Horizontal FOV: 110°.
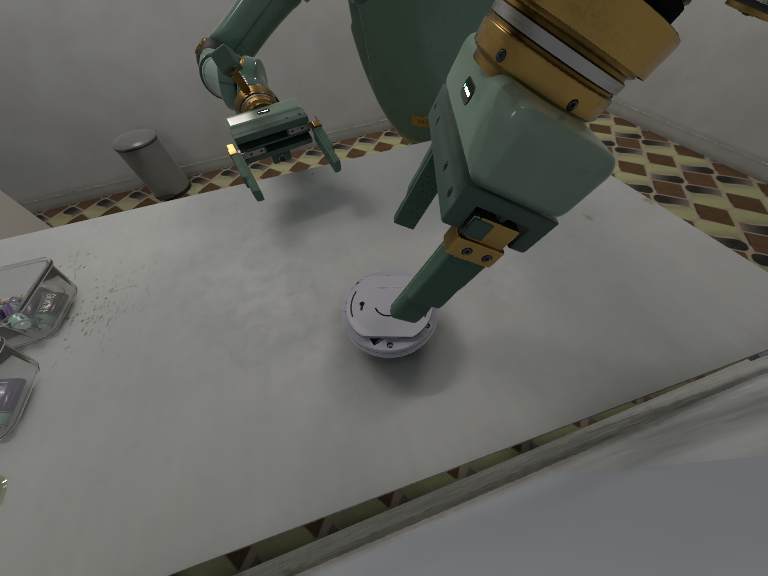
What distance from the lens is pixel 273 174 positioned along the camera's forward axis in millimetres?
1987

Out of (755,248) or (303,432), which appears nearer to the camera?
(303,432)

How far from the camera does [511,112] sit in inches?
3.42

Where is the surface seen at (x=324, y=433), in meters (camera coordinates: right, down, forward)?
(-0.054, 0.133, 0.247)

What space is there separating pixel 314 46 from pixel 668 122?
7.861ft

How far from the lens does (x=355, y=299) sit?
0.28 metres

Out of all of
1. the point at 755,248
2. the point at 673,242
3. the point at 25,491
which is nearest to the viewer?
the point at 25,491

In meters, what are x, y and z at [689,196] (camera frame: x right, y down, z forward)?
(1.673, -0.501, 1.483)

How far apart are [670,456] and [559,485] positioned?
1.70 inches

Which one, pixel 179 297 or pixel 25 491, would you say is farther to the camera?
pixel 179 297

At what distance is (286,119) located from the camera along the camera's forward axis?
1.310 ft

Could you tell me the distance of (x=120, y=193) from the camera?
2005 millimetres

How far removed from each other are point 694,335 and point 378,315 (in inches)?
12.56

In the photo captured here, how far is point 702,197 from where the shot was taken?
1470mm

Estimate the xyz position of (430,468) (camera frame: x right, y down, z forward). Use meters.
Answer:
(0.039, 0.150, 0.225)

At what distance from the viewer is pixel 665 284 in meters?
0.31

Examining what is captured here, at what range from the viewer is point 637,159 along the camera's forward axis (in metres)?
1.73

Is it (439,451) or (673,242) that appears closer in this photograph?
(439,451)

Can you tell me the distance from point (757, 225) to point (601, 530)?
220.5cm

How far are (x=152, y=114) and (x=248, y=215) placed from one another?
2065mm

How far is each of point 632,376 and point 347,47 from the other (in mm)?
2333

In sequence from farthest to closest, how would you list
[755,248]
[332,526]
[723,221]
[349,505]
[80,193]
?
[80,193]
[723,221]
[755,248]
[332,526]
[349,505]

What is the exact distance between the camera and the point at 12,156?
1691mm
